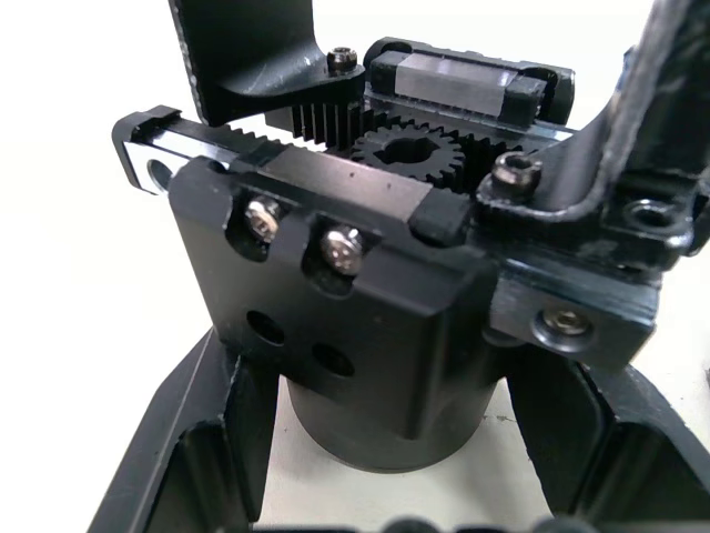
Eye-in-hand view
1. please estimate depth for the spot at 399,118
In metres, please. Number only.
0.07
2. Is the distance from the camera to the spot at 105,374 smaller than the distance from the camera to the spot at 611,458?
No.
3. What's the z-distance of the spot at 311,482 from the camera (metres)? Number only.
0.09
